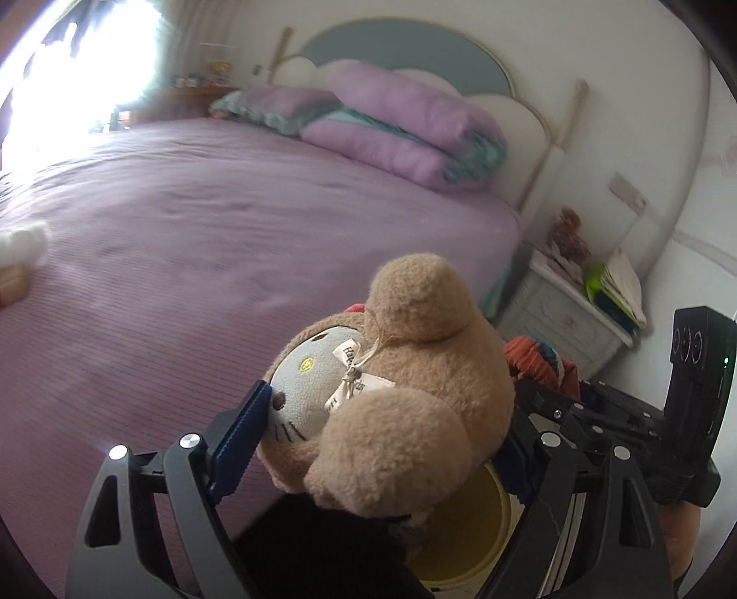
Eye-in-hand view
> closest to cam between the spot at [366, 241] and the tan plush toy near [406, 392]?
the tan plush toy near [406, 392]
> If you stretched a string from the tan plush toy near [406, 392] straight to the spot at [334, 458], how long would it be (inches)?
1.0 in
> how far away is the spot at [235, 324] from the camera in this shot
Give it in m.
0.179 m
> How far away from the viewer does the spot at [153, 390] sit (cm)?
11.8 cm
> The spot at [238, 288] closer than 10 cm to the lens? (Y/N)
N
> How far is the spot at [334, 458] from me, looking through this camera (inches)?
2.4 in
